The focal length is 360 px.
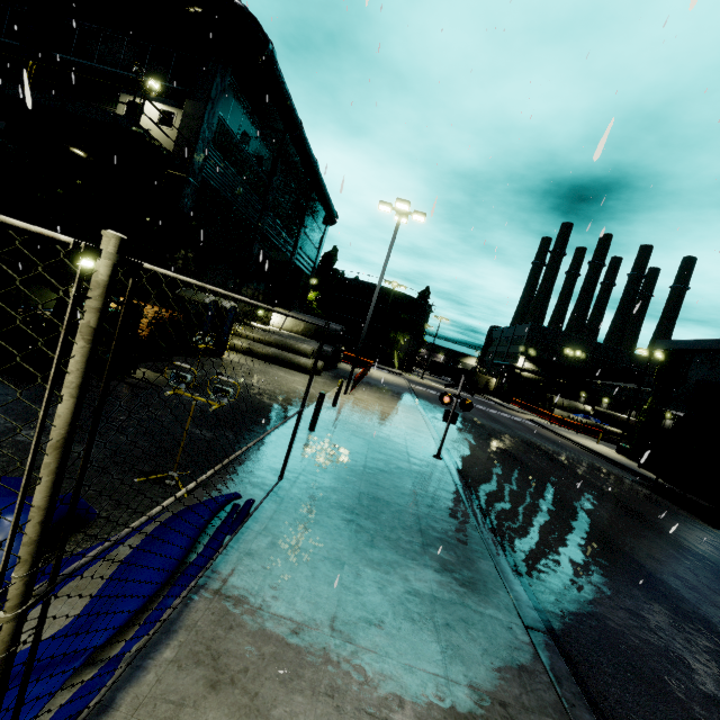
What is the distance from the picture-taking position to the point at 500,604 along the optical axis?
5090mm

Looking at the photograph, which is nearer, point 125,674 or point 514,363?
point 125,674

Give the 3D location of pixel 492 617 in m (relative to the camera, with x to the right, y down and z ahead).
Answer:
(1.75, 3.41, 4.77)

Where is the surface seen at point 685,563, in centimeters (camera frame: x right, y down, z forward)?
(910, 568, 1006)

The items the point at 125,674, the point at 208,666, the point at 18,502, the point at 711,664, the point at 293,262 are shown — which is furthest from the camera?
the point at 293,262

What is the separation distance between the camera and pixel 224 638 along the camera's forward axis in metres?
3.30

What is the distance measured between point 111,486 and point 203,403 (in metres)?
5.31

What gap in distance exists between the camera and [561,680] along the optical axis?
403cm

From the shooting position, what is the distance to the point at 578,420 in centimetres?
4741

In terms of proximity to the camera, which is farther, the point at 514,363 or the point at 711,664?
the point at 514,363

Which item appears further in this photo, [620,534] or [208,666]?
[620,534]

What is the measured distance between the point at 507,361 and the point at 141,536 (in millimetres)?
73397

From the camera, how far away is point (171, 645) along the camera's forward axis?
3.09m

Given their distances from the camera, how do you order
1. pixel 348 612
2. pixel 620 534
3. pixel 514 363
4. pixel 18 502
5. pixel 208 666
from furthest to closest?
1. pixel 514 363
2. pixel 620 534
3. pixel 348 612
4. pixel 208 666
5. pixel 18 502

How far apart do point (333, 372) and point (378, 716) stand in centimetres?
2528

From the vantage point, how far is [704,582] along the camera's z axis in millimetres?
9086

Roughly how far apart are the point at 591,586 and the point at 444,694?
529 cm

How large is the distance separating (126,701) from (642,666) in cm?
656

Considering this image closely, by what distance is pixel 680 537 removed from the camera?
12.5 metres

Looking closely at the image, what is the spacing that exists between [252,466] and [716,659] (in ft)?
27.8

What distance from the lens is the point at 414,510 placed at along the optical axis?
7332mm

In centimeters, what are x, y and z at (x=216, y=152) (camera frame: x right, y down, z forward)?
(-676, -978, 1697)

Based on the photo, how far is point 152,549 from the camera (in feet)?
12.7
